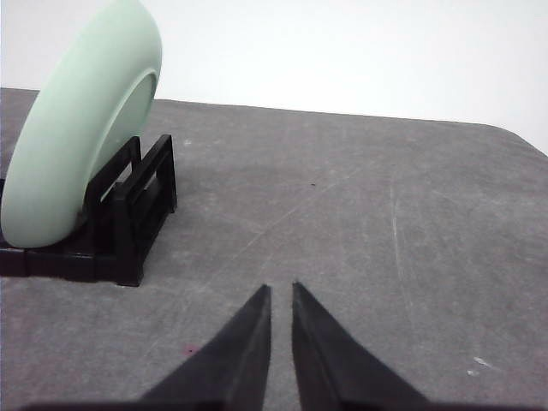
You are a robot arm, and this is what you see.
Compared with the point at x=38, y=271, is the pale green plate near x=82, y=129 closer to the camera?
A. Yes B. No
A

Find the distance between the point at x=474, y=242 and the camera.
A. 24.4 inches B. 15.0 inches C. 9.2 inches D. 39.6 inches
B

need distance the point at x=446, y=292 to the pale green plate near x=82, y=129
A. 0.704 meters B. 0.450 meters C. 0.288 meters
C

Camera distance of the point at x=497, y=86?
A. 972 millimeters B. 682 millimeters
B

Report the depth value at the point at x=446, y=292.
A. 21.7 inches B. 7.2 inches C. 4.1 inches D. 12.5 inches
D

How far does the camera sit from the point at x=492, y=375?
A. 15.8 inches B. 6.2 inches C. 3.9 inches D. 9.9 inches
D

